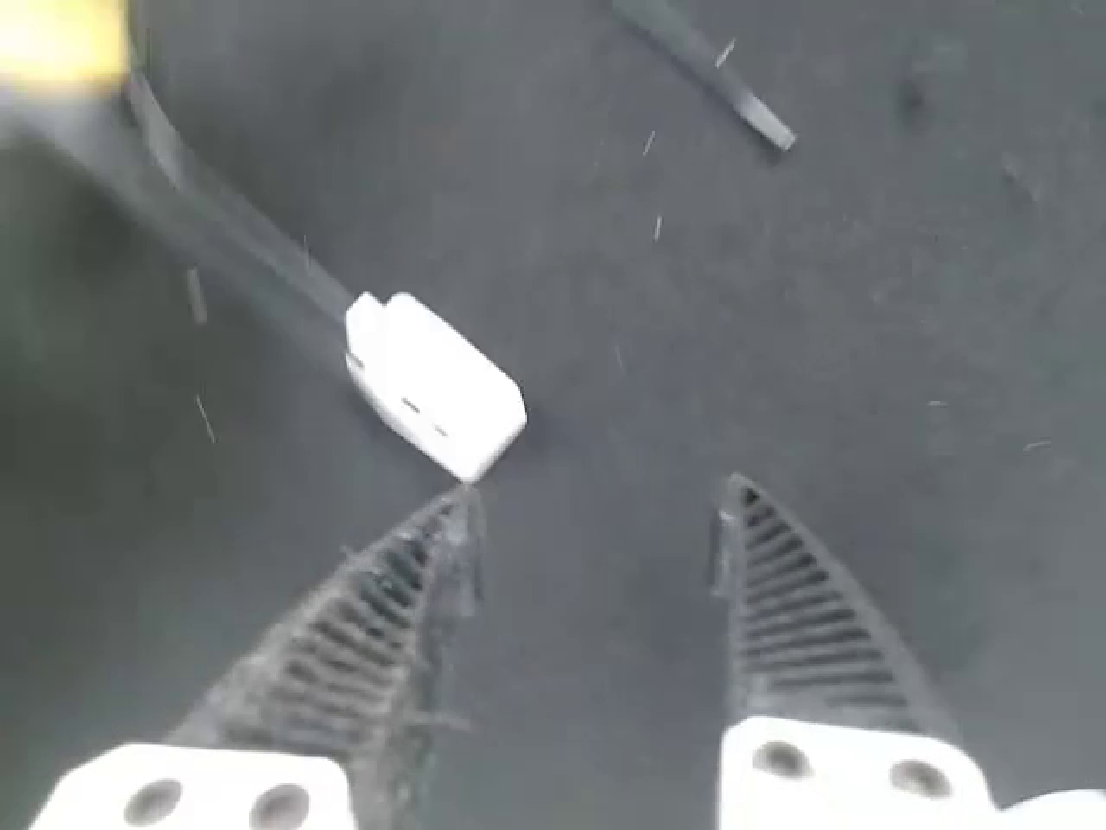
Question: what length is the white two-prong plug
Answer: That's around 6.3 cm.

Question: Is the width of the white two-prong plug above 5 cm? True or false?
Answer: false

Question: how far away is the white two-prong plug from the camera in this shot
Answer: The depth is 22.9 cm.

